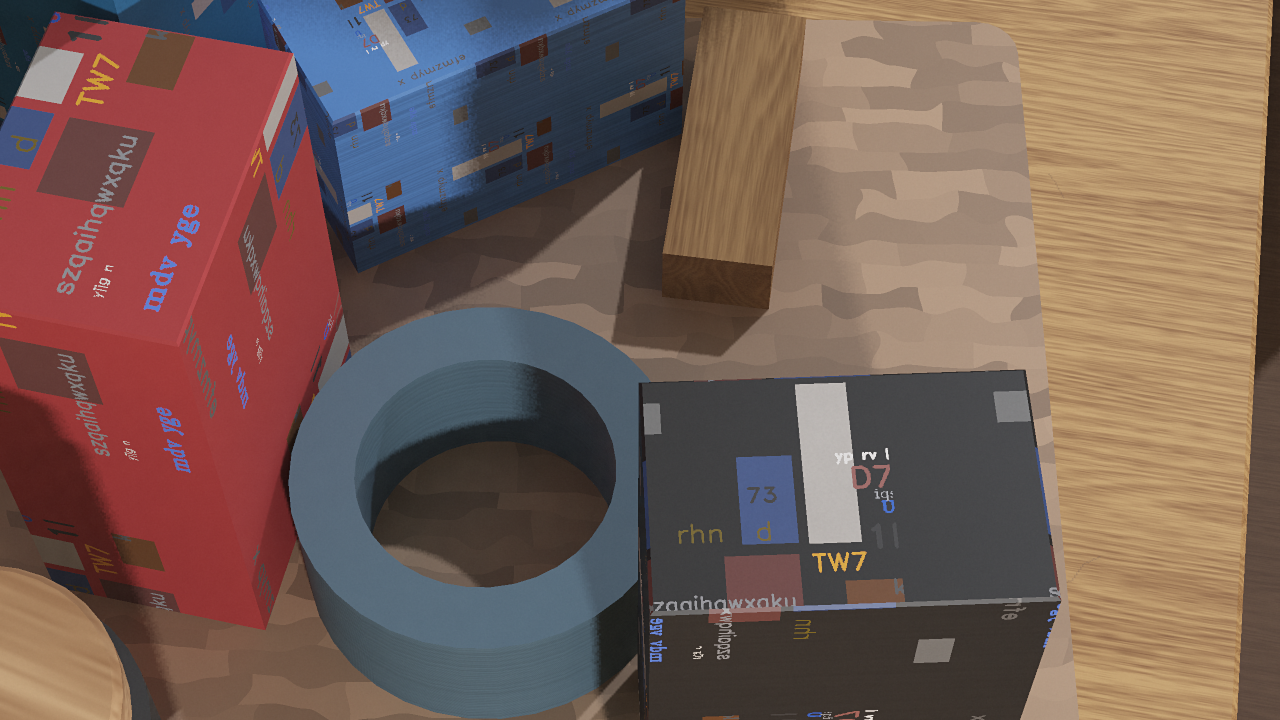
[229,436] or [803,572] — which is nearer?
[803,572]

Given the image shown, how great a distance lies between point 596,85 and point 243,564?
19.9cm

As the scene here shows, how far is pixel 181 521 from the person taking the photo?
64.6 centimetres

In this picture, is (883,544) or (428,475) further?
(428,475)

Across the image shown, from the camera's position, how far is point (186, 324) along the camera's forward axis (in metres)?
0.567

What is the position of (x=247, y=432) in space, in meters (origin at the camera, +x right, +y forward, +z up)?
(-0.108, 0.637, -0.020)

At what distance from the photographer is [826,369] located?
0.748 m

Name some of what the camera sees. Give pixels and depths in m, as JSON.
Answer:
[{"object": "box", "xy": [841, 548], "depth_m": 0.531}]

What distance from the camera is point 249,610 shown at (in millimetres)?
687

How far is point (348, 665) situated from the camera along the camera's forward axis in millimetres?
691

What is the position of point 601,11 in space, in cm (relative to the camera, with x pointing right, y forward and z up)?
(-1.2, 72.4, 10.9)

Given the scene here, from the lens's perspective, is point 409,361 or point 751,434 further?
point 409,361

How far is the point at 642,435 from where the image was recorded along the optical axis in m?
0.547

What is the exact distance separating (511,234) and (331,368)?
9.1cm

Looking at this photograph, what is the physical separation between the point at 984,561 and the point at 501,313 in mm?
219

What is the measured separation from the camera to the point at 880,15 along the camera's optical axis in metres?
0.828

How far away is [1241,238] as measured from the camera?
2.547 ft
